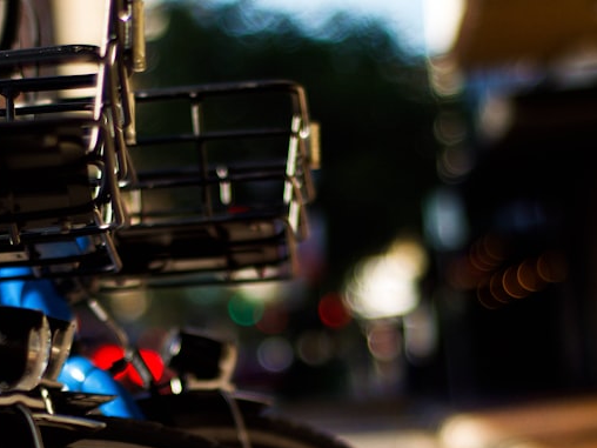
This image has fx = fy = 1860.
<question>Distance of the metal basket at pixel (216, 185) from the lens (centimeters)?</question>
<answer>approx. 209.1 cm</answer>
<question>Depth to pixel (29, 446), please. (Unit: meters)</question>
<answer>approx. 1.669 m</answer>
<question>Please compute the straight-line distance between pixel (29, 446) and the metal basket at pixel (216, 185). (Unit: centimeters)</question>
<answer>approx. 53.8 cm</answer>
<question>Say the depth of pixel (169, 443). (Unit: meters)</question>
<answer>approx. 1.808 m</answer>
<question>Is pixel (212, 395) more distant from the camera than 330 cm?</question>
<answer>no</answer>
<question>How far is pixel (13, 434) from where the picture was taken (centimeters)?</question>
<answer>approx. 167.3 cm</answer>
